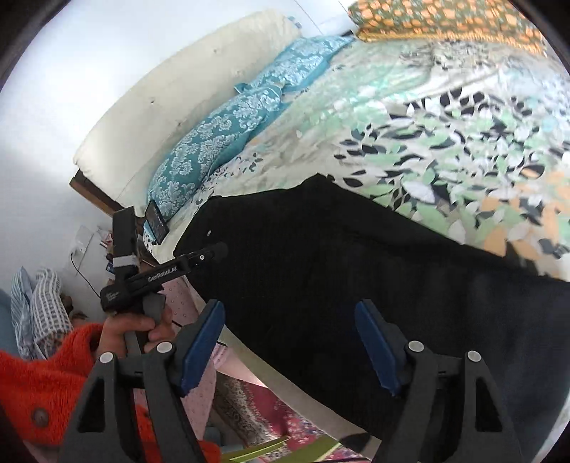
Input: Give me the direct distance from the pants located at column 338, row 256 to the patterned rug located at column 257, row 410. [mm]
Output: 708 millimeters
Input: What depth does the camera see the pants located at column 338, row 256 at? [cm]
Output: Approximately 23.5 centimeters.
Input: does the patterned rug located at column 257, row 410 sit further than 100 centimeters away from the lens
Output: No.
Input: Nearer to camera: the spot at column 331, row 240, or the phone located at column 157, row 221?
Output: Going with the spot at column 331, row 240.
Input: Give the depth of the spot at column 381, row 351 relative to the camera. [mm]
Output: Depth: 78 millimeters.
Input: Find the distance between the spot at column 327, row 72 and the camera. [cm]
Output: 70.4 centimeters or so.
